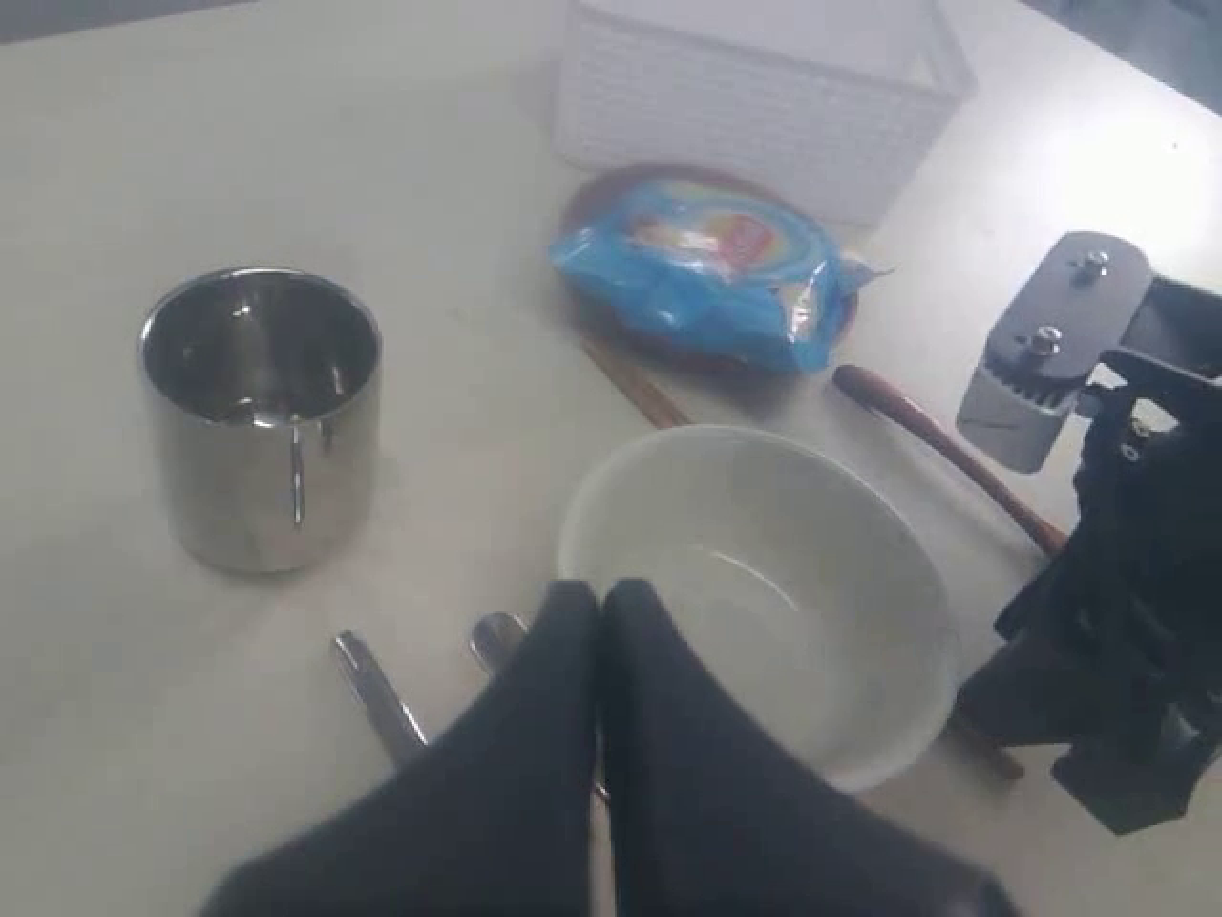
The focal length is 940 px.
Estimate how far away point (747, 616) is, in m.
0.359
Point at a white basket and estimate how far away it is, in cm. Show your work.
Pixel: (821, 100)
Edge pixels: (558, 111), (953, 111)
Size in pixels = 953 - 558 = 395 px
True size ≈ 21.5 cm
Depth = focal length * true size / size in pixels = 940 * 21.5 / 395 = 51.2 cm
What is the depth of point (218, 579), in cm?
33.5
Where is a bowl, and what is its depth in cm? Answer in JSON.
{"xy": [799, 587], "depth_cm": 36.1}
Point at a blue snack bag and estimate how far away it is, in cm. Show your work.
Pixel: (718, 272)
Edge pixels: (593, 220), (843, 324)
Size in pixels = sqrt((843 - 593)^2 + (324 - 220)^2) = 271 px
True size ≈ 13.0 cm
Depth = focal length * true size / size in pixels = 940 * 13.0 / 271 = 45.1 cm
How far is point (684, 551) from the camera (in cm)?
37.1
